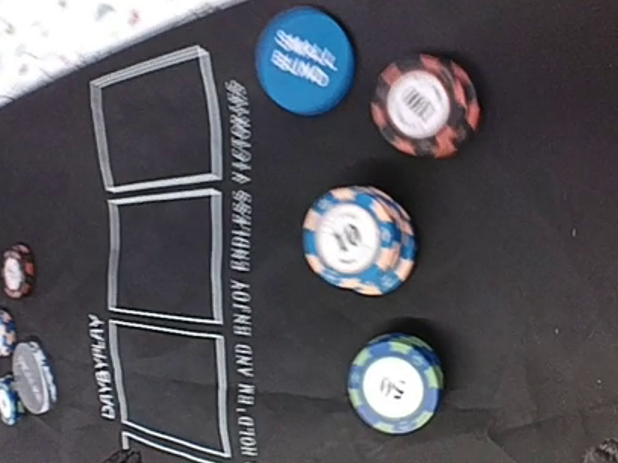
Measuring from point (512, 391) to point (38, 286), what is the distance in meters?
0.355

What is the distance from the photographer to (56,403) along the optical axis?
36.7 centimetres

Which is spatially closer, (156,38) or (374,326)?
(374,326)

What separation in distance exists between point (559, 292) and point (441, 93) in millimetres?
92

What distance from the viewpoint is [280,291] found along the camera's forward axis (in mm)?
249

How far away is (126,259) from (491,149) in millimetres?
227

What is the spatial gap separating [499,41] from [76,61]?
1.046 feet

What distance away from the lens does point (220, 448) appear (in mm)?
270

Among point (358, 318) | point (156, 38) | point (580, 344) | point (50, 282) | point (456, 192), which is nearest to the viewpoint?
point (580, 344)

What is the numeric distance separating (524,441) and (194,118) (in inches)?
9.00

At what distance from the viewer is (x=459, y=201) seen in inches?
7.99

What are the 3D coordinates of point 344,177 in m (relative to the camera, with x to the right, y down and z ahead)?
(0.016, -0.024, 0.232)

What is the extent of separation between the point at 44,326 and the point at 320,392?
0.844 ft

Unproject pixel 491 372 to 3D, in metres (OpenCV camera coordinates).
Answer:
(0.072, 0.057, 0.193)

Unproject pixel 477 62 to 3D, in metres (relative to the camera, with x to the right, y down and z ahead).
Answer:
(0.069, -0.070, 0.197)

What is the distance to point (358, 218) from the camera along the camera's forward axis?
20.6cm

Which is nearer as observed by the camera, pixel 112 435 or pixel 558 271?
pixel 558 271

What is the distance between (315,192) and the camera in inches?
9.44

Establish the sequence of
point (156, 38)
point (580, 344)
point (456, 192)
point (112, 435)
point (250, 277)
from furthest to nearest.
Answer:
point (112, 435) > point (156, 38) > point (250, 277) > point (456, 192) > point (580, 344)

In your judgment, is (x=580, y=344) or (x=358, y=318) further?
(x=358, y=318)

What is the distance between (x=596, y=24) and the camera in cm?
16.8

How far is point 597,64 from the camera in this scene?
170mm

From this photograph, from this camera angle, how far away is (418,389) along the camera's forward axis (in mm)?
198
